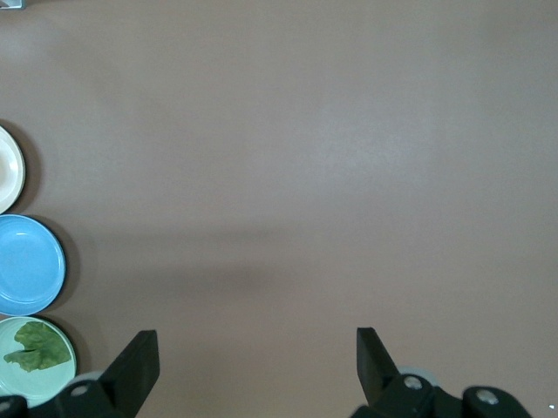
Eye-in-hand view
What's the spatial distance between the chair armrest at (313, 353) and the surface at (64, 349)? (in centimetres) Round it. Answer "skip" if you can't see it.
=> skip
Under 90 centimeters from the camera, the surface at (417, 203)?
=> Yep.
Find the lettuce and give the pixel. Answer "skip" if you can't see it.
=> (37, 347)
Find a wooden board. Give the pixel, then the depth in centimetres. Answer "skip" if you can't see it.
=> skip
